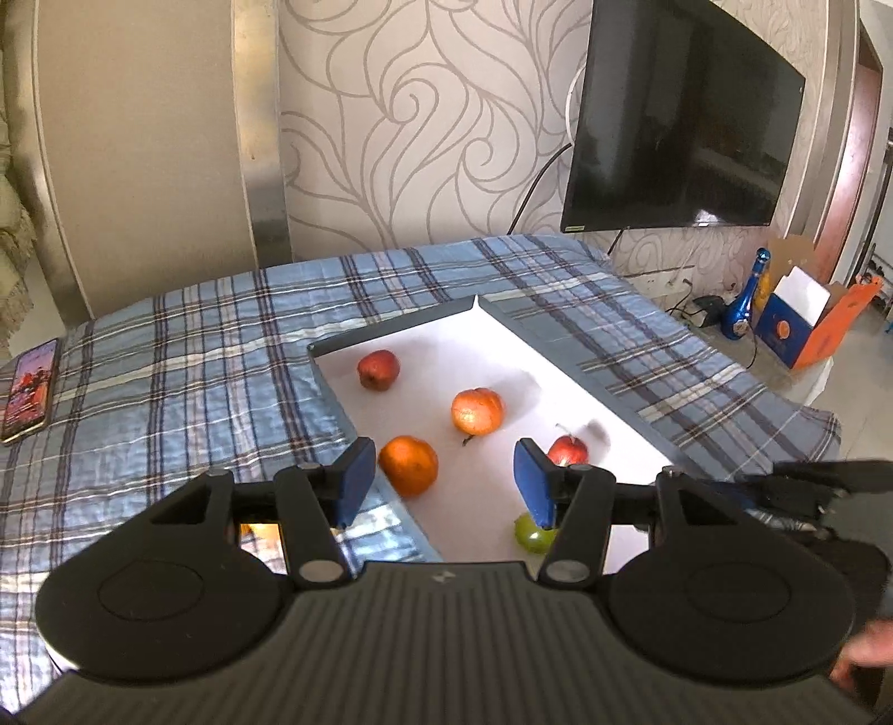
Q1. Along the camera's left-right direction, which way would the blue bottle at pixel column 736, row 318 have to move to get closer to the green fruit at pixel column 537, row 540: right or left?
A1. Left.

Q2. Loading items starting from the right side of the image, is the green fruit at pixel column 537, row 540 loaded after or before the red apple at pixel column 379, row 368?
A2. Before.

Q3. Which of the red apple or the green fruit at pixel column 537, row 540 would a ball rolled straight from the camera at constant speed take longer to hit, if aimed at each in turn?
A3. The red apple.

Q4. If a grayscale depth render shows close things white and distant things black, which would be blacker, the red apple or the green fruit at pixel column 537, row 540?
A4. The red apple.

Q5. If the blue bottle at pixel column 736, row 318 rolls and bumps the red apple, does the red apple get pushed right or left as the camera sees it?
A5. Left.

